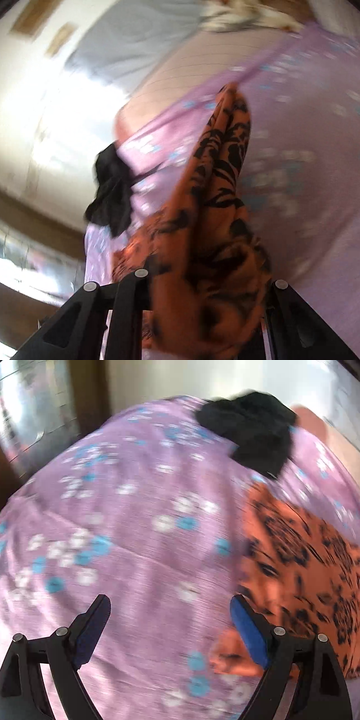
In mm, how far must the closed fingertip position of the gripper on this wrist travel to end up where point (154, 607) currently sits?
31

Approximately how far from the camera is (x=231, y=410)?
275mm

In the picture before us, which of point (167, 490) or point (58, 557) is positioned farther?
point (167, 490)

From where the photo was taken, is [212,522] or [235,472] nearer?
[212,522]

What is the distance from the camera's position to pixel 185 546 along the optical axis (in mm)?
188

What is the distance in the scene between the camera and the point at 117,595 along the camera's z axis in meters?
0.15

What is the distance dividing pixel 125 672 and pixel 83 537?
0.498 feet

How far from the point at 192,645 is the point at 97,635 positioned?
90 mm

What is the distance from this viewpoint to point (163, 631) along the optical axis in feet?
0.45

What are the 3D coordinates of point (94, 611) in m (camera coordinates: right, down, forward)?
(-0.048, 0.040, 0.081)

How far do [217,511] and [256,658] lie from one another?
0.611 feet

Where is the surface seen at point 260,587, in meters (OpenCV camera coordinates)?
(0.084, 0.048, 0.158)

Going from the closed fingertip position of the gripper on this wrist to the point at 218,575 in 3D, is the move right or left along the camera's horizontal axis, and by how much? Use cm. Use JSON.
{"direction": "right", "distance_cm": 4.9}

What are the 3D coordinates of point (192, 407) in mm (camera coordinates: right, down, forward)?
(47, -426, 422)

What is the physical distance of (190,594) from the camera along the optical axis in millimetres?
158

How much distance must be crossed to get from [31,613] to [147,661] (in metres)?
0.13

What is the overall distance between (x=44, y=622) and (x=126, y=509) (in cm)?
16.7

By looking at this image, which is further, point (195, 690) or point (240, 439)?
point (240, 439)

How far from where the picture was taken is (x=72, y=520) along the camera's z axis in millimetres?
187

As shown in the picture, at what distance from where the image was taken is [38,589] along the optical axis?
0.13m

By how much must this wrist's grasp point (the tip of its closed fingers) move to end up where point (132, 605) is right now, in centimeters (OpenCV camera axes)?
(-3.5, 1.8, 1.7)

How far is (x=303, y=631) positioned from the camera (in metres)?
0.13

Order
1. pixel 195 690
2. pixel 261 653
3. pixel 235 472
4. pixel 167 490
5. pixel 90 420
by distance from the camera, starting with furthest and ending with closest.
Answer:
pixel 90 420
pixel 235 472
pixel 167 490
pixel 195 690
pixel 261 653

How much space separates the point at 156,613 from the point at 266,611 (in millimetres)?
106

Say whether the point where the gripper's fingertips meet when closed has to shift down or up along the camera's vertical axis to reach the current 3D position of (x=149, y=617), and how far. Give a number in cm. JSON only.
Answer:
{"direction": "down", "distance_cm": 2.8}

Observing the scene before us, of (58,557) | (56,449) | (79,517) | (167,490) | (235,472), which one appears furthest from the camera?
(56,449)

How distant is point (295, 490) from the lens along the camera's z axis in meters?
0.29
